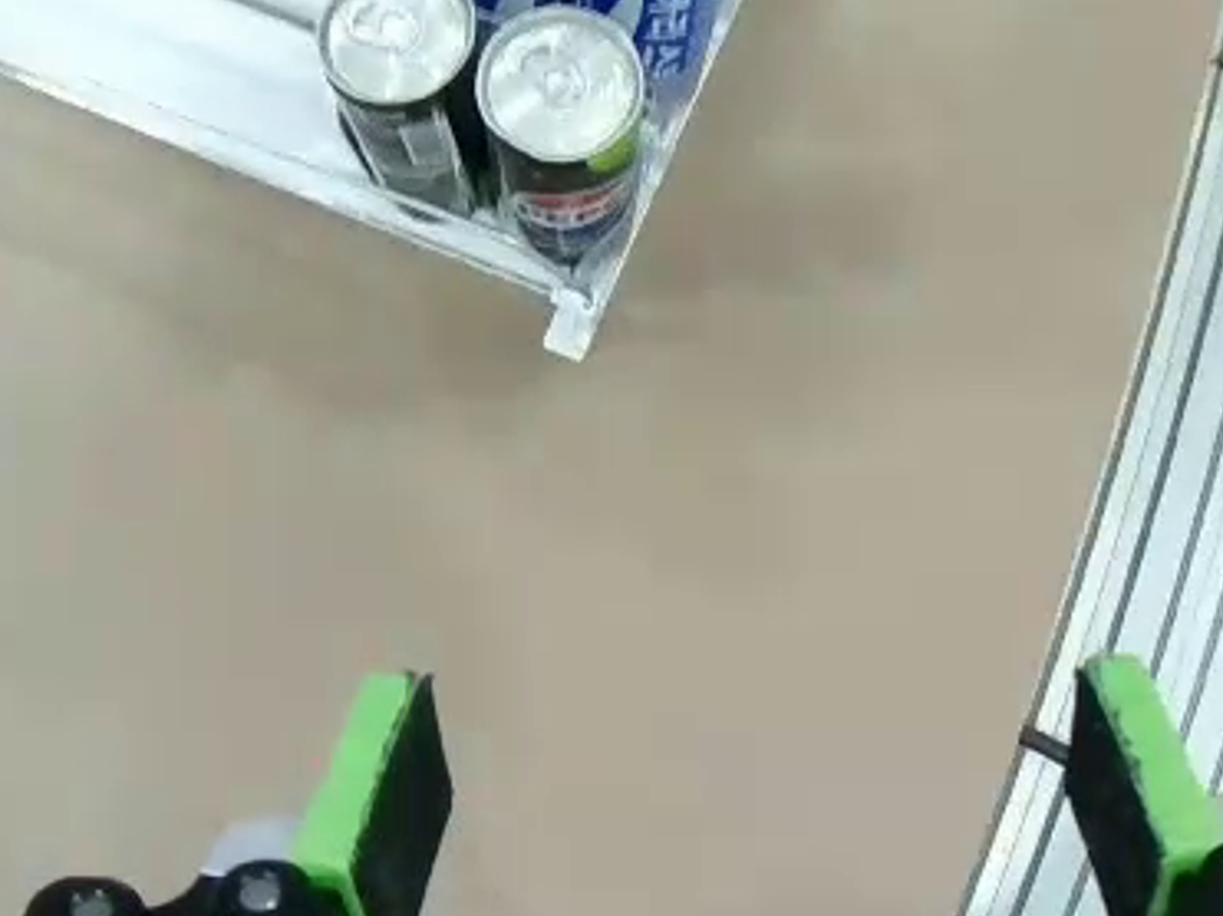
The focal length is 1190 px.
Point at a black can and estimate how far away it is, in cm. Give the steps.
Position in the image: (562, 77)
Endpoints: (489, 136), (637, 136)
Size in the image = 637 - 489 = 148 px
Real size ≈ 4.6 cm
Distance = focal length · real size / size in the image = 1190 · 4.6 / 148 = 37.0 cm
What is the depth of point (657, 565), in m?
0.451
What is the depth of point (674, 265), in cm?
48.0
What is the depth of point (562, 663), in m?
0.436
